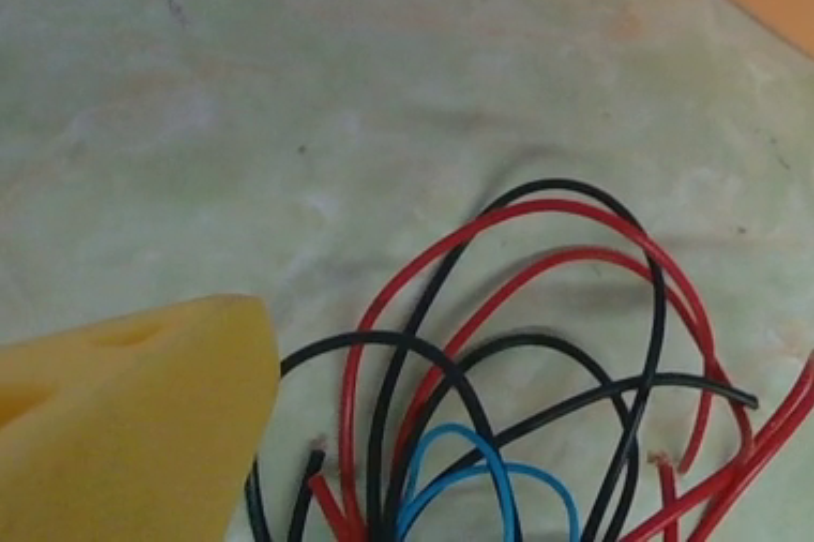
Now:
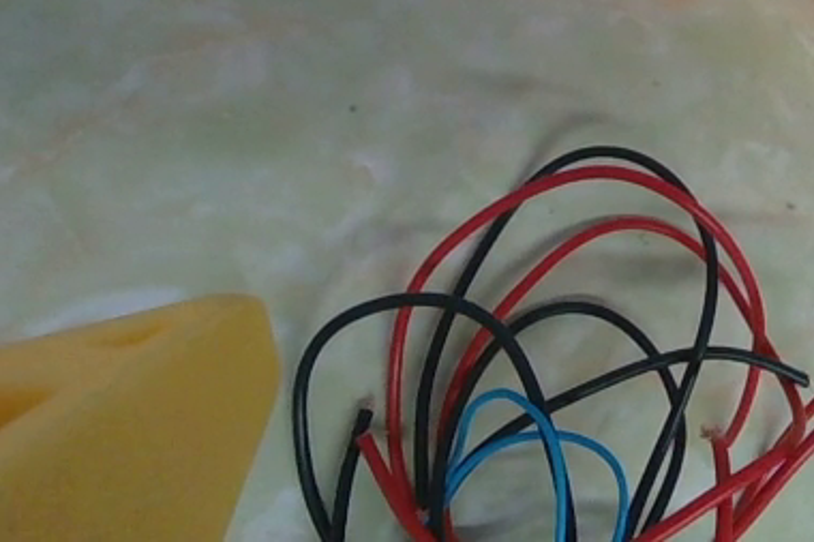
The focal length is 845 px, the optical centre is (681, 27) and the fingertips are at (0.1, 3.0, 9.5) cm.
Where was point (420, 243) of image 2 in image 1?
[371, 281]
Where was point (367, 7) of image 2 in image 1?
[314, 49]
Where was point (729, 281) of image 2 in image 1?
[680, 307]
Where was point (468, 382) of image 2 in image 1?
[420, 419]
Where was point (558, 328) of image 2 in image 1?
[511, 361]
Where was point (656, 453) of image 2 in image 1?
[607, 481]
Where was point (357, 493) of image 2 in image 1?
[309, 536]
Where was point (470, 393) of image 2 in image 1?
[422, 429]
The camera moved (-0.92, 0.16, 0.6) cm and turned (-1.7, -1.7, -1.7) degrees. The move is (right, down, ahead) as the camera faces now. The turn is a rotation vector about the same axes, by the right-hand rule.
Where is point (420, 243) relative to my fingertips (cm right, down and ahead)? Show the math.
Same point in image 1: (371, 281)
Lens distortion: small, but the point shifts too little to triangulate reliably
Estimated depth ~ 22.3 cm
Right of the camera = (x - centre x) * depth / focal length = (420 - 681) * 22.3 / 845 = -6.9 cm
Down from the camera = (y - centre y) * depth / focal length = (243 - 27) * 22.3 / 845 = 5.7 cm
From the fingertips = (right, down, depth) - fingertips = (-6.9, 5.7, 22.3) - (0.1, 3.0, 9.5) = (-7.0, 2.7, 12.8) cm
Would the fingertips close on that exact spot? no
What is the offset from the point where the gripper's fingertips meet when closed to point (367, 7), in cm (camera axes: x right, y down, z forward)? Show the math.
Same point in image 1: (314, 49)
Lens distortion: small
Without the rotation = (314, 49) rotated by (1.7, 1.7, 1.7) degrees = (343, 13)
Parallax in x = 343 - 367 = -24 px
Pixels from centre = 343 - 681 = -338 px
Depth = (focal length * move right - pixels from centre * move ahead) / parallax = (845 * (-0.92) - (-338) * 0.6) / (-24) = (-777.4 - (-202.8)) / (-24) = -574.6 / (-24) = 23.9 cm
Right of the camera = (x - centre x) * depth / focal length = (367 - 681) * 23.9 / 845 = -8.9 cm
Down from the camera = (y - centre y) * depth / focal length = (7 - 27) * 23.9 / 845 = -0.6 cm
From the fingertips = (right, down, depth) - fingertips = (-8.9, -0.6, 23.9) - (0.1, 3.0, 9.5) = (-9.0, -3.6, 14.4) cm
Would the fingertips close on that exact spot? no
